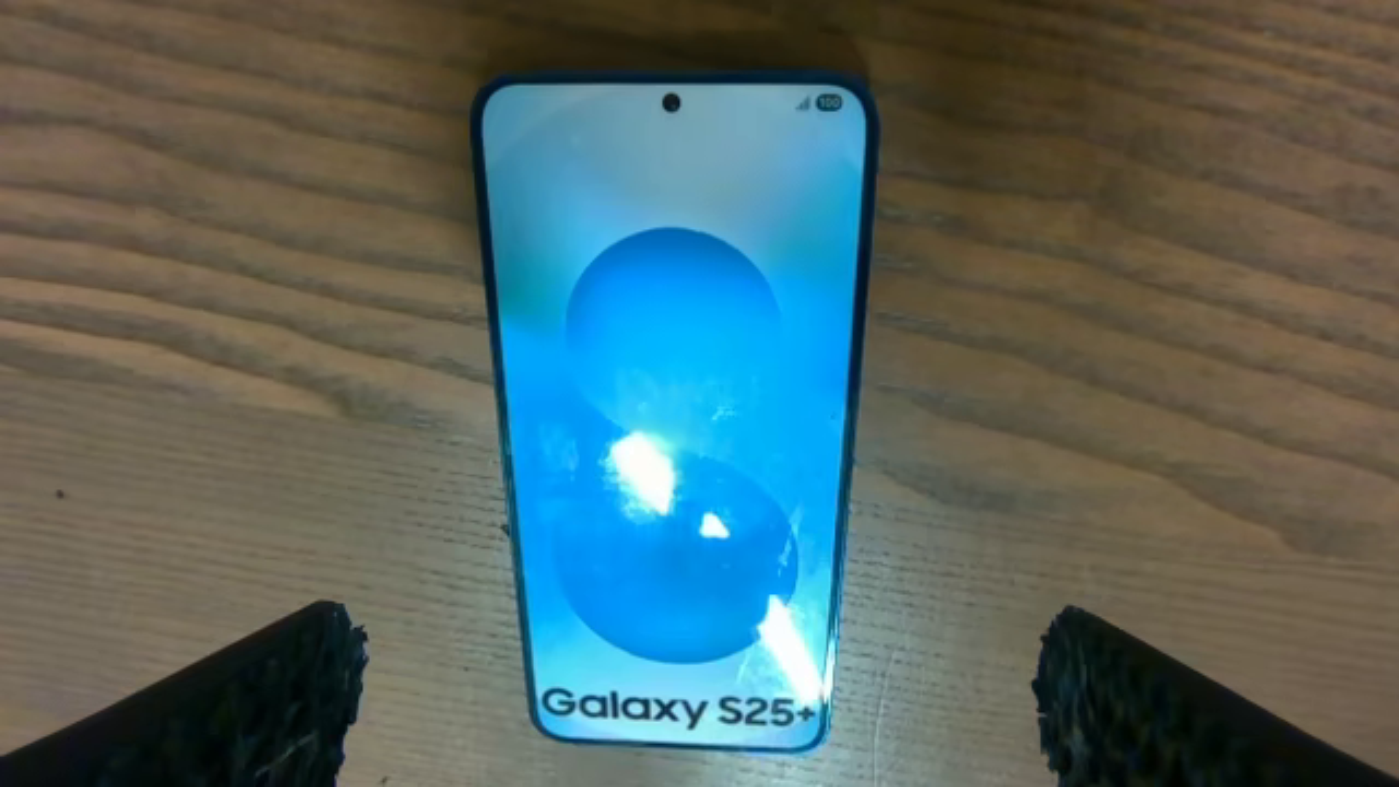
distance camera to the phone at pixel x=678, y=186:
133 mm
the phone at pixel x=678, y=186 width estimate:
75 mm
